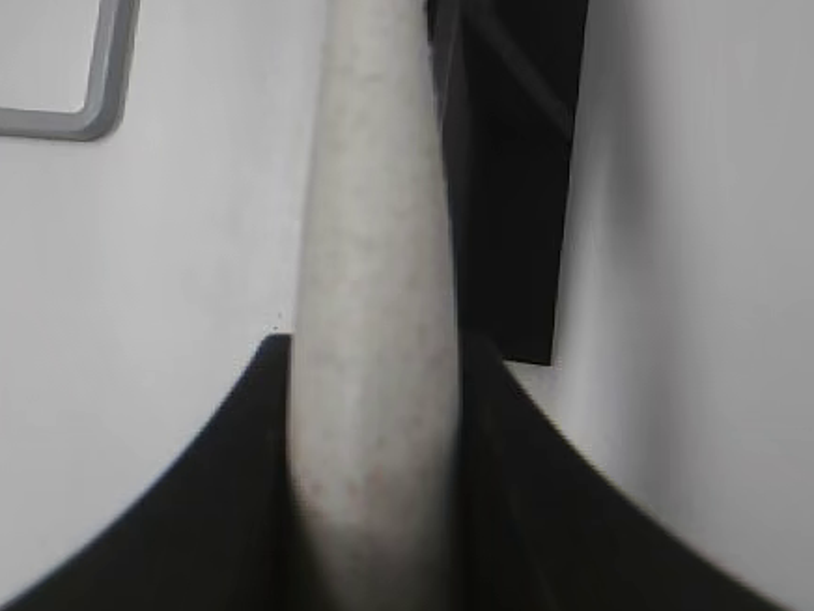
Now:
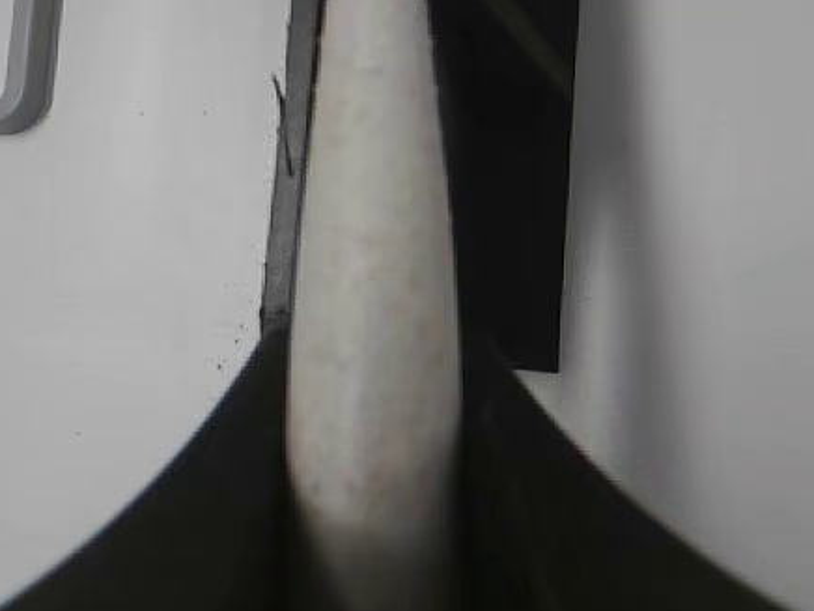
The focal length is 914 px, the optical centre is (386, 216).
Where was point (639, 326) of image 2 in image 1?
[618, 333]
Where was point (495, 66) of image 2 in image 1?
[509, 109]
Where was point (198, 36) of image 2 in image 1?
[253, 66]
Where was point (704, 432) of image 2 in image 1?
[669, 425]
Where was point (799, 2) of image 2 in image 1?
[766, 67]
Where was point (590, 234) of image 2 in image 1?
[581, 253]
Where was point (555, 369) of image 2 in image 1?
[548, 362]
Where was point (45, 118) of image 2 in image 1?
[117, 130]
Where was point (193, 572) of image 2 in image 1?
on the gripper
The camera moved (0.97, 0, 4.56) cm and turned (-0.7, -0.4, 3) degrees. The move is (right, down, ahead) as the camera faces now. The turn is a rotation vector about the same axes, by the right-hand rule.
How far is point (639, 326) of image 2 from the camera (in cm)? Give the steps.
In image 1: (618, 333)
Lens distortion: small
Corrected for the turn = (618, 333) rotated by (0.7, 0.4, -3) degrees = (630, 309)
Parallax in y = 309 - 326 = -17 px
Pixels from centre = 309 - 216 = 93 px
Depth = (focal length * move down - pixels from centre * move ahead) / parallax = (914 * 0 - 93 * 4.56) / (-17) = (0 - 424.08) / (-17) = -424.08 / (-17) = 24.9 cm
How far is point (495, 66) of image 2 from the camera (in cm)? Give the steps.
In image 1: (509, 109)
Lens distortion: small
Corrected for the turn = (509, 109) rotated by (0.7, 0.4, -3) degrees = (510, 91)
Parallax in y = 91 - 66 = 25 px
Pixels from centre = 91 - 216 = -125 px
Depth = (focal length * move down - pixels from centre * move ahead) / parallax = (914 * 0 - (-125) * 4.56) / 25 = (0 - (-570)) / 25 = 570 / 25 = 22.8 cm
